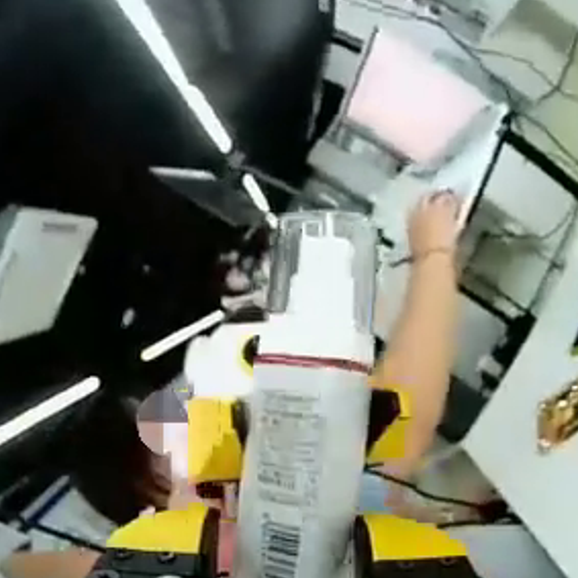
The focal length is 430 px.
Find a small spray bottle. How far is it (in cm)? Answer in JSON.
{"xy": [305, 456], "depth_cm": 10.0}
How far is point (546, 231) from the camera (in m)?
1.702
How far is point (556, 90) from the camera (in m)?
2.631
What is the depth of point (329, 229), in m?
0.114
